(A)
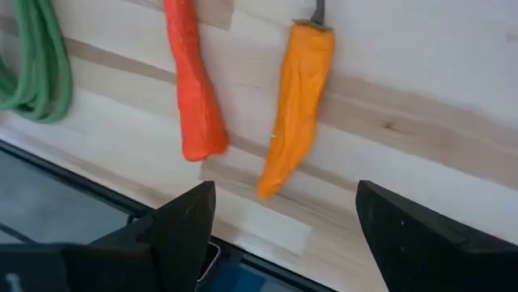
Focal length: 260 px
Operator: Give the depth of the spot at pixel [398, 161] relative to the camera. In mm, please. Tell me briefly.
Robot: Estimated at 193 mm.
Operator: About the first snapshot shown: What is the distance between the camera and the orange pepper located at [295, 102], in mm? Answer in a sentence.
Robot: That's 175 mm.
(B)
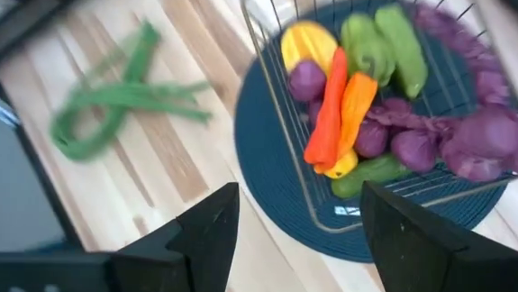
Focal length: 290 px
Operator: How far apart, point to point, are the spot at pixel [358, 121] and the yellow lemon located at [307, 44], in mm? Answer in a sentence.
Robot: It's about 122 mm.
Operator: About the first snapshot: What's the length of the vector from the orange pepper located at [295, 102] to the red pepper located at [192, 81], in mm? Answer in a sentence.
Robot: They're about 82 mm apart.
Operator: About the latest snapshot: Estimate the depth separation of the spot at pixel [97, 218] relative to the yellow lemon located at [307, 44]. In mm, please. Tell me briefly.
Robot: Roughly 116 mm farther from the camera.
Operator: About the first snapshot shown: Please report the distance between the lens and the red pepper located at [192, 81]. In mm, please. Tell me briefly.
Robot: Around 200 mm.
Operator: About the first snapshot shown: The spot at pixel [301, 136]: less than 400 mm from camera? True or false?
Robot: true
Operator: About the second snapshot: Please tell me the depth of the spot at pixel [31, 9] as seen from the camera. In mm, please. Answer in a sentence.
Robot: That's 533 mm.
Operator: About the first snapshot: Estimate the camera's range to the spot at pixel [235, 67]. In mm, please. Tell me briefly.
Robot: Somewhere near 206 mm.
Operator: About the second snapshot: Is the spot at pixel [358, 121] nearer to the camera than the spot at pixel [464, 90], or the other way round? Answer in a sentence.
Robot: The spot at pixel [358, 121] is closest.
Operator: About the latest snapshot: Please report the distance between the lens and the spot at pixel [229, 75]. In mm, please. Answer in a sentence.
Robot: I'd say 458 mm.
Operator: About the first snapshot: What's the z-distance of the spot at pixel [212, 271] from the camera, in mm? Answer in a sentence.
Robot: It's roughly 233 mm from the lens.
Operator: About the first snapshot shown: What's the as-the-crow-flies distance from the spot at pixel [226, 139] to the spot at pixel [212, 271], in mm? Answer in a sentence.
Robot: That's roughly 119 mm.
